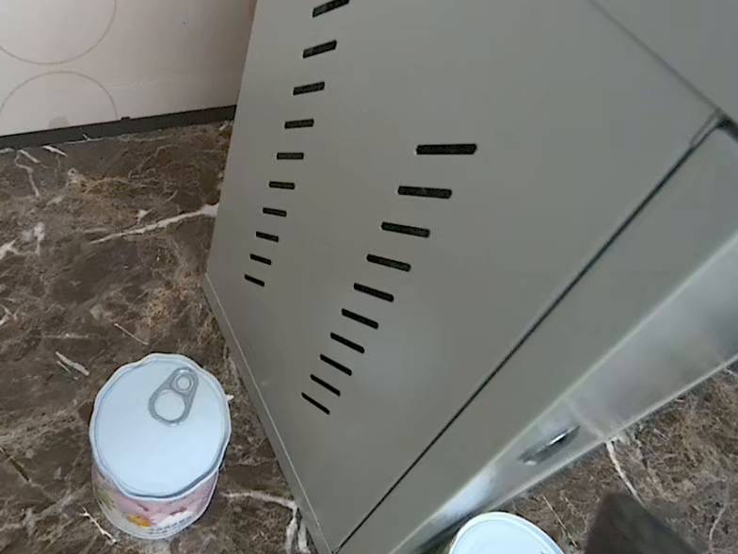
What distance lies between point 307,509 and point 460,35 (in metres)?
0.29

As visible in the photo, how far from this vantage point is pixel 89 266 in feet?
1.45

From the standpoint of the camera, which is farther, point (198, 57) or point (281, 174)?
point (198, 57)

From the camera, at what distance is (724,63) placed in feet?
0.44

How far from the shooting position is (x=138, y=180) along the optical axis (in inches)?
19.48

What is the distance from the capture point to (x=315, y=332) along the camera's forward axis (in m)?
0.33

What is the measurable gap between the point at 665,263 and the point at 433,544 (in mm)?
274

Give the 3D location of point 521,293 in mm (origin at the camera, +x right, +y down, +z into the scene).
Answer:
(44, 3, 202)

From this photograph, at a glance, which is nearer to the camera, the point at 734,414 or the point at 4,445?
the point at 4,445

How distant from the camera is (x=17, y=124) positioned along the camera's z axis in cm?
50.1

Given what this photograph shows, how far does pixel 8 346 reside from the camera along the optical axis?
39.3cm

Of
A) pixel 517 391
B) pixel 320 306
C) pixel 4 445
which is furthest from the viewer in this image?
pixel 4 445

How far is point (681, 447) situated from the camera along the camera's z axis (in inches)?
20.68

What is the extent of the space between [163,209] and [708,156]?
418mm

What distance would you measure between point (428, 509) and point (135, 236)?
0.30m

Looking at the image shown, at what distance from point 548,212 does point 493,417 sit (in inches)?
3.00

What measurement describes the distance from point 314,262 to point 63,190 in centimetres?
27.4

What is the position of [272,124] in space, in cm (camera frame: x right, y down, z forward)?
(-4.9, -7.1, 30.5)

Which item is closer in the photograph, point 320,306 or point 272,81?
point 272,81

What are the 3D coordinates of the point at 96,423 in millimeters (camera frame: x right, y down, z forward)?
(-145, 71, 330)

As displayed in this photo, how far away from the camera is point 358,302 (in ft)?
0.93

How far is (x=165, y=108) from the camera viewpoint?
574 millimetres

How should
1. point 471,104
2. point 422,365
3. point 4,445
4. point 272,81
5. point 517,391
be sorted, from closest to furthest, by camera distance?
point 471,104 < point 517,391 < point 422,365 < point 272,81 < point 4,445
